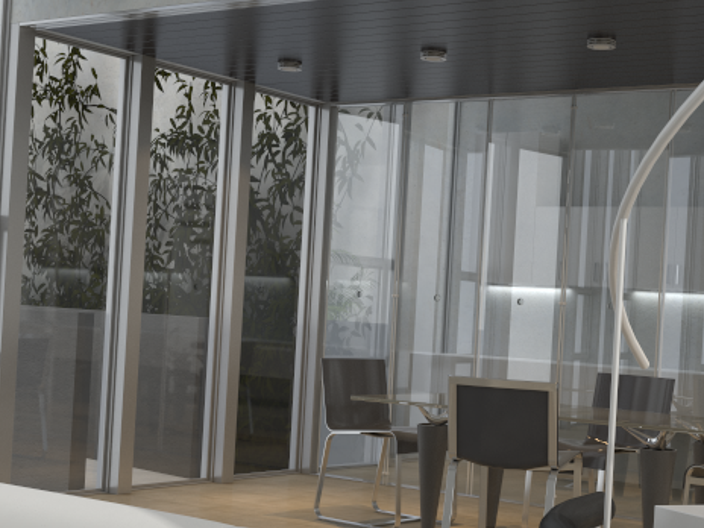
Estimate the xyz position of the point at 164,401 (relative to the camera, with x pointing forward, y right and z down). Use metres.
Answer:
(8.78, -1.20, 0.89)

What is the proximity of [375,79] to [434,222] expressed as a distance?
3.69 ft

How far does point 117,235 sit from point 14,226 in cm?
86

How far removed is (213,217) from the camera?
910 cm

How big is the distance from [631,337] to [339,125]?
245 inches

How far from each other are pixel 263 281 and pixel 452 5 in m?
3.48

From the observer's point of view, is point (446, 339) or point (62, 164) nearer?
point (62, 164)

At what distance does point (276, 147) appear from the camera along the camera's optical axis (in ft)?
31.4

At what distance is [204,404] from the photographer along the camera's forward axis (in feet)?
29.7

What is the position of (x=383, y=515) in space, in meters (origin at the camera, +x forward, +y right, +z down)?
(7.97, 0.19, 1.49)

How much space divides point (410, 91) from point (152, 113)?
5.72 feet

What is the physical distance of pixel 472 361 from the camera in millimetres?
9017

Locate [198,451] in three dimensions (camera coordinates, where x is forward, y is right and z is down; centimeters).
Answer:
(903, -102, 125)

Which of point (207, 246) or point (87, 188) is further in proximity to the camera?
point (207, 246)

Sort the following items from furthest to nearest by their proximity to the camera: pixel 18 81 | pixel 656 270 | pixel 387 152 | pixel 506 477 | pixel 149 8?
pixel 387 152 > pixel 506 477 > pixel 656 270 > pixel 18 81 > pixel 149 8

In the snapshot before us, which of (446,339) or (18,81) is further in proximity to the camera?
(446,339)

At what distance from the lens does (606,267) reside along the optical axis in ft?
27.6

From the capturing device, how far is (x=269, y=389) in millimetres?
9574

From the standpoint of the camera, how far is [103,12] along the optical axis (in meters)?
7.28

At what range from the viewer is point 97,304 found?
27.3 ft

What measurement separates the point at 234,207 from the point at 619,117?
262cm

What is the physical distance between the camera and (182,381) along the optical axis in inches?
351

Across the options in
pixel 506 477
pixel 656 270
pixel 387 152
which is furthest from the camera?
pixel 387 152
